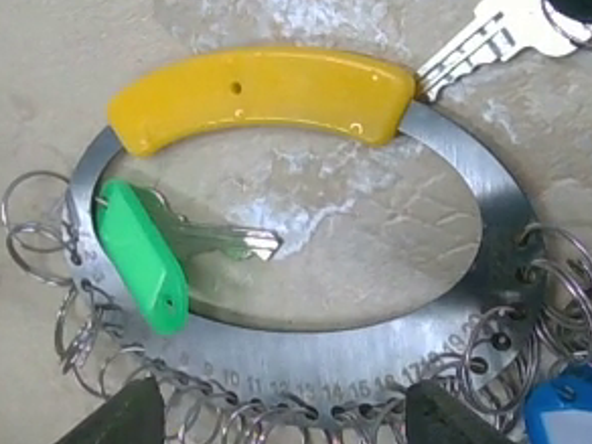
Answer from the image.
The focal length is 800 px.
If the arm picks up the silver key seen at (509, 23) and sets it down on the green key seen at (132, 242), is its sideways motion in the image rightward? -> no
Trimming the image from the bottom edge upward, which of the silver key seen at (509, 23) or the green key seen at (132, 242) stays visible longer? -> the silver key
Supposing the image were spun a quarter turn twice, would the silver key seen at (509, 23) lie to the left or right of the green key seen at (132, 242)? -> left
